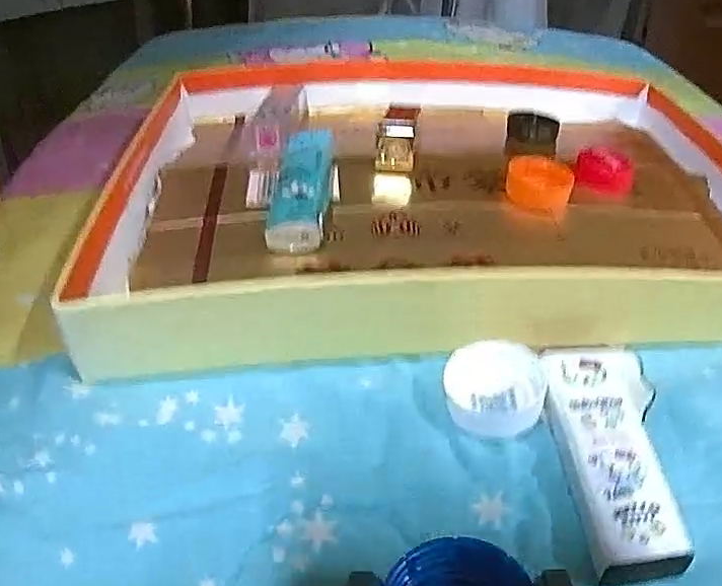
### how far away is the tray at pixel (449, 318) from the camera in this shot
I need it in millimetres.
191 millimetres.

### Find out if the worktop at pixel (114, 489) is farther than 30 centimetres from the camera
No.

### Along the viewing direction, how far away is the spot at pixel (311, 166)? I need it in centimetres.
27.3 centimetres.

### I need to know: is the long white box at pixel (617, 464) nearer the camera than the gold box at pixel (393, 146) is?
Yes.

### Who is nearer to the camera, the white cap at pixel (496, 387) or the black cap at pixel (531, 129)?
The white cap.

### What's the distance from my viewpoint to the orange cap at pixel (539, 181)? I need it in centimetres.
27.0 centimetres.

